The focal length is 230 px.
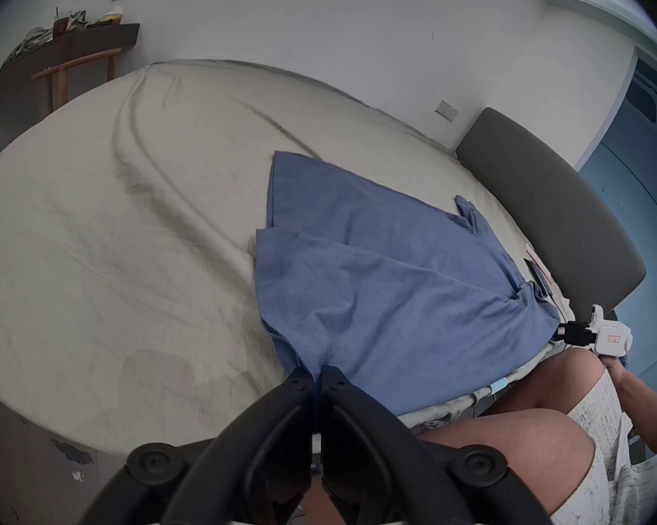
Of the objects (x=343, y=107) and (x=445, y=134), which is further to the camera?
(x=445, y=134)

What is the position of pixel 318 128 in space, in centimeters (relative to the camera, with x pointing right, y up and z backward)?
(-2.0, 32.2, -49.7)

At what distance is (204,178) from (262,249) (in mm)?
131

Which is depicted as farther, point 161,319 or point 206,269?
point 206,269

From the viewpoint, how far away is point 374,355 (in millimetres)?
178

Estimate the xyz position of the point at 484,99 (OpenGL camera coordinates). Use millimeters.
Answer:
(1146, 1187, -1167)

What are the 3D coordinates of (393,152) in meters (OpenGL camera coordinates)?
(0.196, 0.326, -0.626)

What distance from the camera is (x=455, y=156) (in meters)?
1.47

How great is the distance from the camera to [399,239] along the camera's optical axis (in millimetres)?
310

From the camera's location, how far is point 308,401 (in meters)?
0.08

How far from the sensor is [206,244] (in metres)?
0.18

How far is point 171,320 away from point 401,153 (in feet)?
2.42

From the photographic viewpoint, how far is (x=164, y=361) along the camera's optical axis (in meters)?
0.12

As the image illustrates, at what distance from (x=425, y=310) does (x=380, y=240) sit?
0.10 meters

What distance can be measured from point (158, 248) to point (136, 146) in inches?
8.02

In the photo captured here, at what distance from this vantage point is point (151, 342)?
119mm

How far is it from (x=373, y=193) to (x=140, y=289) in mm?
342

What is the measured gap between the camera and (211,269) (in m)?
0.17

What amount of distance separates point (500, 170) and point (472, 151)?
0.31m

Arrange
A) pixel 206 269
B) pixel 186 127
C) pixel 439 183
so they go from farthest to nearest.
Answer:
pixel 439 183
pixel 186 127
pixel 206 269

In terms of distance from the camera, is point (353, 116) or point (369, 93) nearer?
point (353, 116)

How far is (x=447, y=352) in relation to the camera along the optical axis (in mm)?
219

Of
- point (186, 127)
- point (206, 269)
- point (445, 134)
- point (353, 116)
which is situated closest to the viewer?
point (206, 269)
